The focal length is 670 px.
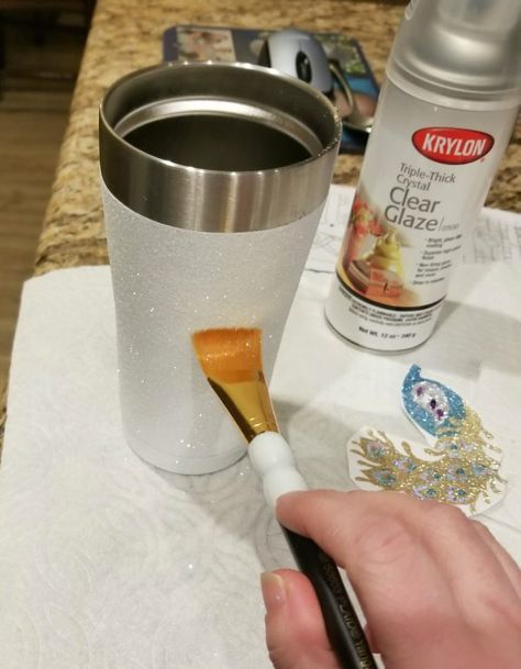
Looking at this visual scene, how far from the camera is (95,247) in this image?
0.48m

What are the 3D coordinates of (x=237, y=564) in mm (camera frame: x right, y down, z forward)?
(-11, 112, 325)

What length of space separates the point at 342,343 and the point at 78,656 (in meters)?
0.25

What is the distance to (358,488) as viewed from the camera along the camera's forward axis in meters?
0.36

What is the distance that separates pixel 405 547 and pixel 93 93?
55cm

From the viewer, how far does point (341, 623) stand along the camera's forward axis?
0.22m

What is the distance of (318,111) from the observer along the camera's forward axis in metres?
0.29

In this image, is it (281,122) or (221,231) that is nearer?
(221,231)

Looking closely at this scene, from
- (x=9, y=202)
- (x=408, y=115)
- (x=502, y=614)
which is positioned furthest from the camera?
(x=9, y=202)

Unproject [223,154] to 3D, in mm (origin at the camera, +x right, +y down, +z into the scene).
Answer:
(-18, -87, 322)

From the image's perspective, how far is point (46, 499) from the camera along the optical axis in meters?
0.34

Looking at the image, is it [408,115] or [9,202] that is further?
[9,202]

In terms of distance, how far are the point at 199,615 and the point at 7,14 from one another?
1752mm

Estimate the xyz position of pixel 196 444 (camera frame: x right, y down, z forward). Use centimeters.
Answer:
(-3, 6, 35)

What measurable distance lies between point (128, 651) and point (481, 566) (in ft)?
0.52

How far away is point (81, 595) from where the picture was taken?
304 millimetres

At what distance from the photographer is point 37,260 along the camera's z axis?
474 mm

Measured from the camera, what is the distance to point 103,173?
0.89ft

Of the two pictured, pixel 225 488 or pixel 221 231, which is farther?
pixel 225 488

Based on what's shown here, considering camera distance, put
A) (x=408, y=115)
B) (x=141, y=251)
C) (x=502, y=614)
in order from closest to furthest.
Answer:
(x=502, y=614), (x=141, y=251), (x=408, y=115)

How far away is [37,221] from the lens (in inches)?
49.3

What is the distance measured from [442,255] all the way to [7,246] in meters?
1.00

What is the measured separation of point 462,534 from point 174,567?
147 mm
